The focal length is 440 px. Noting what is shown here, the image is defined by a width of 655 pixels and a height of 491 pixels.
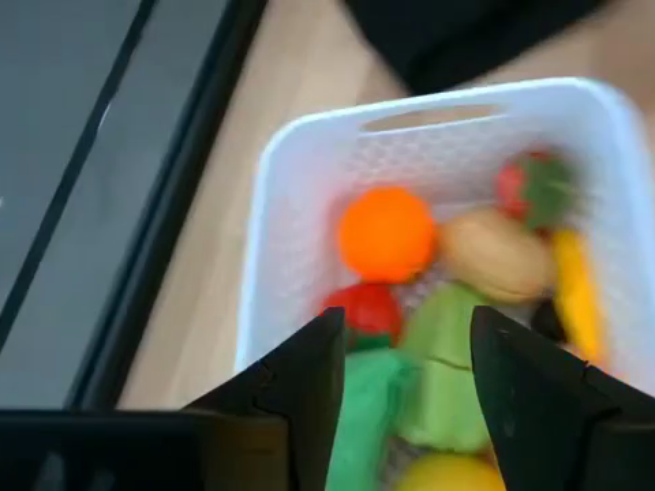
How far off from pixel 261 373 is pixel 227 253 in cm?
22.6

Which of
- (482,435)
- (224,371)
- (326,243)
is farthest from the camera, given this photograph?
(224,371)

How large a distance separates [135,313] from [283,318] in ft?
0.455

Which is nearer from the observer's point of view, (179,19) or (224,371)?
(224,371)

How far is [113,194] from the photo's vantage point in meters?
1.468

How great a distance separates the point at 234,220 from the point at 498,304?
0.175m

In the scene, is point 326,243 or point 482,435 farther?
point 326,243

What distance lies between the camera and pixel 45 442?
37mm

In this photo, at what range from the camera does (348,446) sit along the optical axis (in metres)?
0.164

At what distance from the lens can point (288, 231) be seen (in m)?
0.202

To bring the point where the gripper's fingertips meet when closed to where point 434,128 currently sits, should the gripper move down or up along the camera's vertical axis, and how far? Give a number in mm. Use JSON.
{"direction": "up", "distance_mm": 73}

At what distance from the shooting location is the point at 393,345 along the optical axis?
7.79 inches

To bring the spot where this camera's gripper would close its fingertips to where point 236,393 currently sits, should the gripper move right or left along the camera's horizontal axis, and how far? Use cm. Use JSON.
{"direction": "left", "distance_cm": 3.4}

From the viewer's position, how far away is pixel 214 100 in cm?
32.0

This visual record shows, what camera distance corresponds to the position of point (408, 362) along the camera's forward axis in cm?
17.1

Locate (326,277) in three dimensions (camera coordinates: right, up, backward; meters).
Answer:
(0.000, -0.017, -0.230)

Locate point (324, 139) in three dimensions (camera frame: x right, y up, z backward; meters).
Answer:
(-0.001, 0.048, -0.201)

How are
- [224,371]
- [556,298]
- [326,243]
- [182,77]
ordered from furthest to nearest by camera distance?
[182,77] → [224,371] → [326,243] → [556,298]

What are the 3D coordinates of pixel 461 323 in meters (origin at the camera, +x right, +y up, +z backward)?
(0.059, -0.034, -0.189)

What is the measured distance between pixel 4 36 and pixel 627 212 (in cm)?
242.4

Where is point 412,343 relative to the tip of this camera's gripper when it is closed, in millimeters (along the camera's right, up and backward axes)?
(18, -24, -88)

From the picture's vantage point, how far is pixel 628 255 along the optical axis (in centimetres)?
15.3

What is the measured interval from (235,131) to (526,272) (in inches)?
8.76

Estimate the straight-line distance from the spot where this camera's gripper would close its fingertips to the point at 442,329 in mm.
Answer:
87

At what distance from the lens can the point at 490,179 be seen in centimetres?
22.2

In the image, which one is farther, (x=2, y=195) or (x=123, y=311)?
(x=2, y=195)

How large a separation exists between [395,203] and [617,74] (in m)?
0.159
